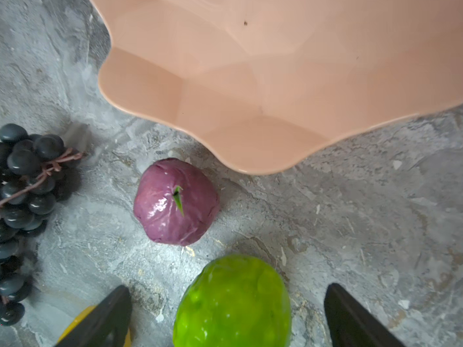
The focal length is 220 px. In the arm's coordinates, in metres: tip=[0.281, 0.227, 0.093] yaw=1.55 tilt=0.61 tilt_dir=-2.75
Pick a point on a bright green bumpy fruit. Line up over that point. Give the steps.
Bright green bumpy fruit: pixel (233, 315)
Where the gripper would land: (240, 267)
Offset right in the picture ≈ 0.000 m
Offset up in the picture ≈ -0.016 m
Picture right, in the arm's axes = (cos(yaw), sin(yaw)) = (cos(1.55), sin(1.55)) = (0.021, 1.000)
Picture up, in the arm's axes = (-sin(yaw), cos(yaw)) = (-1.000, 0.021)
Move = offset right * picture right + offset up * picture up = 0.000 * (0.021, 1.000) + (-0.016) * (-1.000, 0.021) = (0.016, 0.000) m
Target = tip + move = (0.281, 0.227) + (0.016, 0.000) = (0.297, 0.227) m
Distance to move = sqrt(0.016^2 + 0.000^2) = 0.016 m
Lined up before the move (within 0.02 m)? 0.016 < 0.02, so yes
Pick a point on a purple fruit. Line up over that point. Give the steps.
Purple fruit: pixel (177, 200)
Where the gripper would land: (240, 267)
Offset right in the picture ≈ -0.033 m
Offset up in the picture ≈ 0.037 m
Picture right, in the arm's axes = (cos(yaw), sin(yaw)) = (cos(1.55), sin(1.55)) = (0.021, 1.000)
Picture up, in the arm's axes = (-sin(yaw), cos(yaw)) = (-1.000, 0.021)
Move = offset right * picture right + offset up * picture up = -0.033 * (0.021, 1.000) + 0.037 * (-1.000, 0.021) = (-0.038, -0.032) m
Target = tip + move = (0.281, 0.227) + (-0.038, -0.032) = (0.243, 0.195) m
Distance to move = sqrt((-0.038)^2 + (-0.032)^2) = 0.050 m
Lined up before the move (within 0.02 m)? 0.050 >= 0.02, so no
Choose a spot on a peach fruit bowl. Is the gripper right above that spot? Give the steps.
Peach fruit bowl: pixel (275, 67)
Where the gripper would land: (240, 267)
Offset right in the picture ≈ 0.022 m
Offset up in the picture ≈ 0.127 m
Picture right, in the arm's axes = (cos(yaw), sin(yaw)) = (cos(1.55), sin(1.55)) = (0.021, 1.000)
Picture up, in the arm's axes = (-sin(yaw), cos(yaw)) = (-1.000, 0.021)
Move = offset right * picture right + offset up * picture up = 0.022 * (0.021, 1.000) + 0.127 * (-1.000, 0.021) = (-0.127, 0.025) m
Target = tip + move = (0.281, 0.227) + (-0.127, 0.025) = (0.154, 0.252) m
Distance to move = sqrt((-0.127)^2 + 0.025^2) = 0.129 m
Lined up (within 0.02 m)? 0.129 >= 0.02, so no
